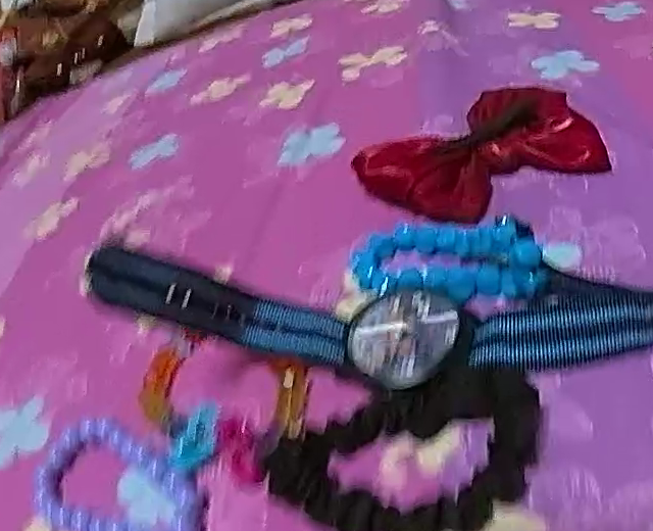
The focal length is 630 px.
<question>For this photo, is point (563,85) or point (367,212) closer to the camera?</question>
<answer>point (367,212)</answer>
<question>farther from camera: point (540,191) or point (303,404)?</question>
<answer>point (540,191)</answer>
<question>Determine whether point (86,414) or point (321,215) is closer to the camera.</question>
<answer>point (86,414)</answer>
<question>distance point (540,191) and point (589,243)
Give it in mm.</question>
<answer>39</answer>
